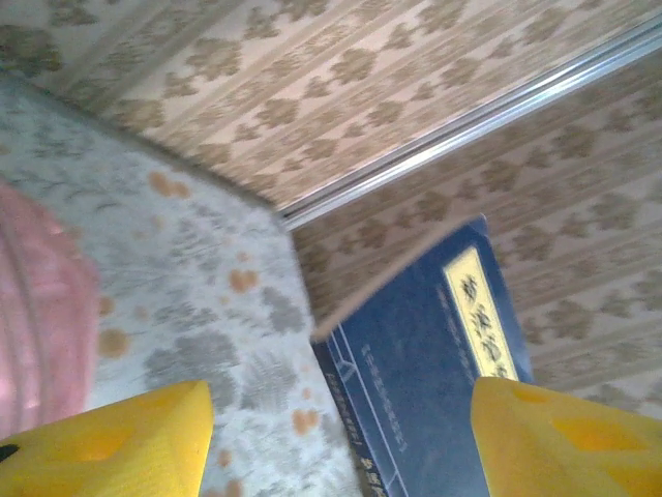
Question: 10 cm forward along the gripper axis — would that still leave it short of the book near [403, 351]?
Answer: no

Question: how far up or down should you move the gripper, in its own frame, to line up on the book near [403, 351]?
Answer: down: 3.9 cm

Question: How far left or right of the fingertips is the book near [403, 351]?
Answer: right: 2.7 cm

